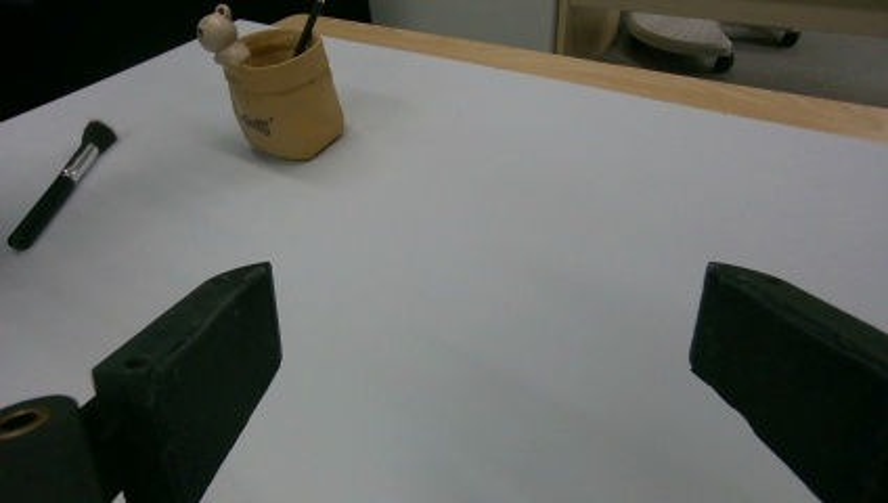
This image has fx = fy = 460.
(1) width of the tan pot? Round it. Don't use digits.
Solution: seven centimetres
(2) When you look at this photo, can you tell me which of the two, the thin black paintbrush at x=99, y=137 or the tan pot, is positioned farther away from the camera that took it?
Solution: the thin black paintbrush
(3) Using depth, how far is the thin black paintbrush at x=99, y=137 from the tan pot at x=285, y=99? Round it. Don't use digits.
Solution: twenty-one centimetres
